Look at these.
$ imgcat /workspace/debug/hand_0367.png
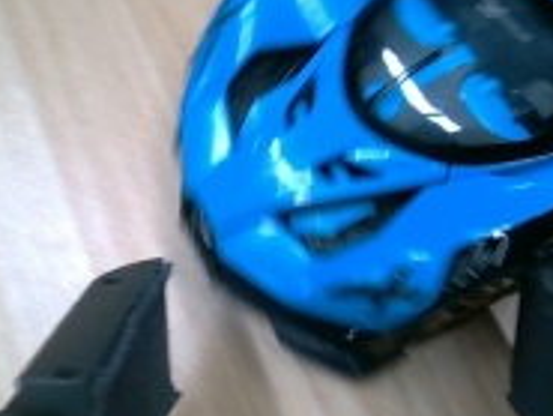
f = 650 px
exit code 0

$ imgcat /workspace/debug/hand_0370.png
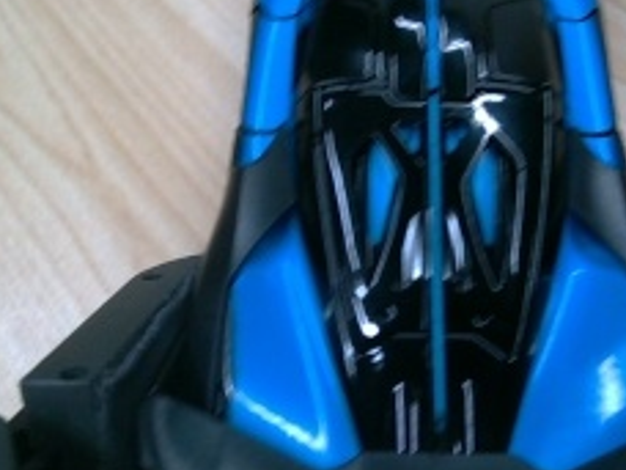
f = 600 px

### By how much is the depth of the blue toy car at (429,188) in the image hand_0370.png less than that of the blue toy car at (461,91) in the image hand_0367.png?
28 mm

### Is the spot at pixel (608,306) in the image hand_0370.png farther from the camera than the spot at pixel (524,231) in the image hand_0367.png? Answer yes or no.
no

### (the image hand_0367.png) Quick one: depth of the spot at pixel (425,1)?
~107 mm

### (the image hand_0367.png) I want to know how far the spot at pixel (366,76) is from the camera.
~104 mm

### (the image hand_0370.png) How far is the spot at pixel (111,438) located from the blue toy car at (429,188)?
~45 mm

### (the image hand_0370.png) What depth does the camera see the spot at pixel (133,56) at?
~143 mm

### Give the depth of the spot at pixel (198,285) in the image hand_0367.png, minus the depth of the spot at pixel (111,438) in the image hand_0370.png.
56 mm

